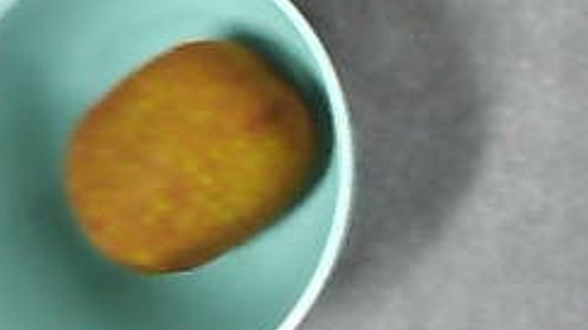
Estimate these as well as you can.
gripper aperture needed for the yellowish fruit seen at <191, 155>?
I'd estimate 6.8 cm.
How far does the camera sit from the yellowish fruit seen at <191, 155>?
27.9 cm from the camera.
